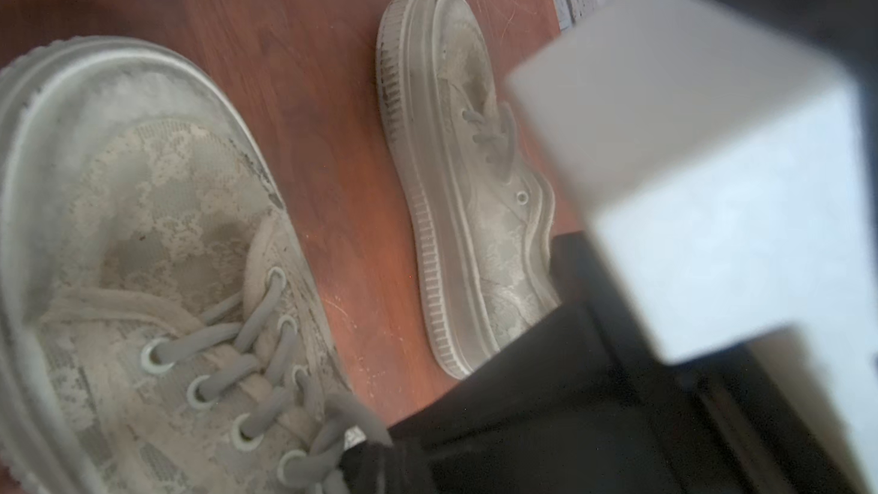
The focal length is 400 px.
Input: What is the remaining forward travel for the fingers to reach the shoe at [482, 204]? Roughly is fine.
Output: 16cm ahead.
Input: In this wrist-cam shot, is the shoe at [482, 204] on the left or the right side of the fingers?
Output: Right!
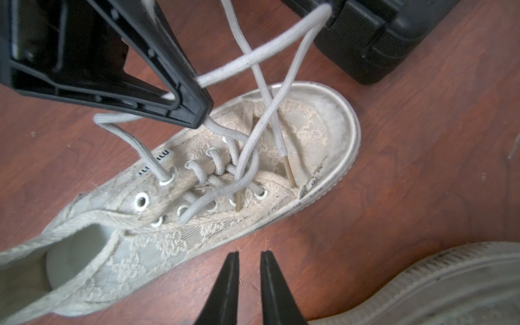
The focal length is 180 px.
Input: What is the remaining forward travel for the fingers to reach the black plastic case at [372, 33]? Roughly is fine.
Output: 8cm ahead.
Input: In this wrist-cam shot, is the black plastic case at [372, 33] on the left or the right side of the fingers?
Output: Right!
